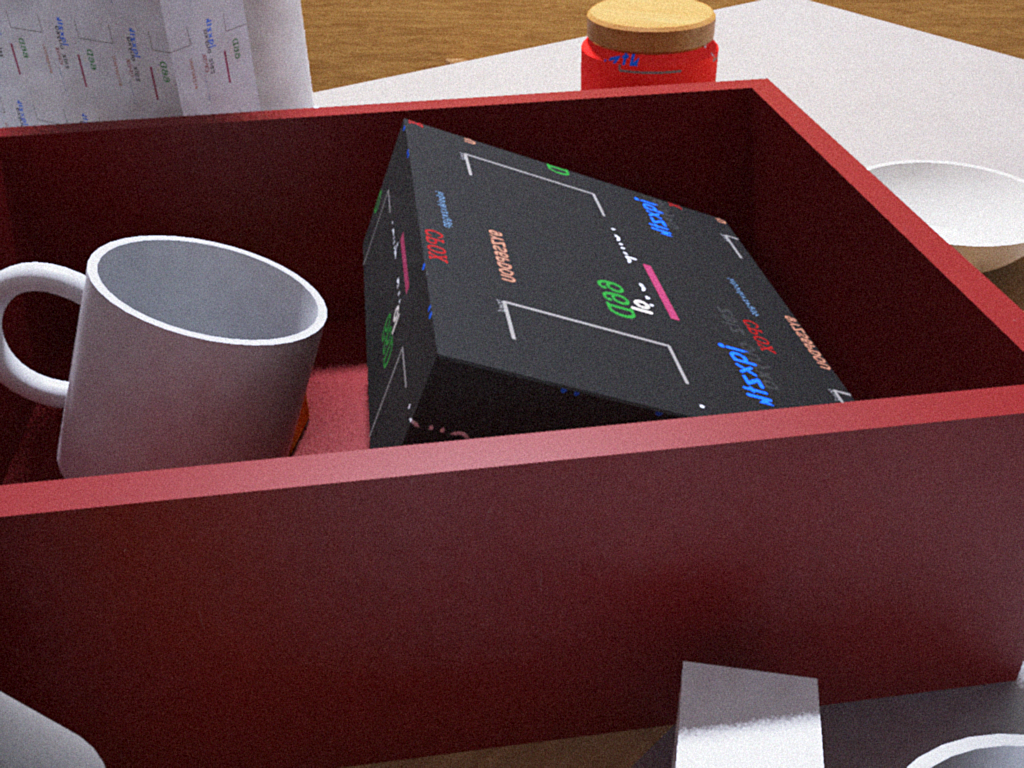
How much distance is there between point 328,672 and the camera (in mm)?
311

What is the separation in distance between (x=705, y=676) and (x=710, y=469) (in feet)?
0.214

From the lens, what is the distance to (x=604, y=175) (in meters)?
0.544

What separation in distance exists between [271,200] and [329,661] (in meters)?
0.290

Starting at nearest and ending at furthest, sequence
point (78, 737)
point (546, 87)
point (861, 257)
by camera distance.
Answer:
point (78, 737) → point (861, 257) → point (546, 87)

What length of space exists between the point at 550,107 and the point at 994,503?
301 millimetres

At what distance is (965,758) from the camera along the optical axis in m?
0.228

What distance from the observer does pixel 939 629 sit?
1.113 feet

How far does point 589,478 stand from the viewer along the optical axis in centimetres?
28.2

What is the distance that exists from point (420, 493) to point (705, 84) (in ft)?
1.117

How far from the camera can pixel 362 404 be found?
503 mm

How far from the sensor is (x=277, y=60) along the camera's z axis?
0.682 metres

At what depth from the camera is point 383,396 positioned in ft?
1.205

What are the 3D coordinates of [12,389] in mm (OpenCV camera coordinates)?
(-184, 2, 377)

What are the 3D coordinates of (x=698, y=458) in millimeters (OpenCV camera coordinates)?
(52, 21, 283)

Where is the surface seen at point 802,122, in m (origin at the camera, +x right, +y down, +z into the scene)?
(0.138, -0.124, 0.484)

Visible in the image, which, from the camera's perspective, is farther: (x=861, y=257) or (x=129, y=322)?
(x=861, y=257)

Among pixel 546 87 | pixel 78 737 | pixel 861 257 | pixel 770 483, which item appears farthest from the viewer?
pixel 546 87

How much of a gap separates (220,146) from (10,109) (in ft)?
0.601

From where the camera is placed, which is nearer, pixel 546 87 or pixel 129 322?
pixel 129 322

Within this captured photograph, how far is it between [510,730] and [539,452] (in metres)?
0.113

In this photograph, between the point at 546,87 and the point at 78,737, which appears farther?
the point at 546,87

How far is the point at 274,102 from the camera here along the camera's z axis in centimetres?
69.5
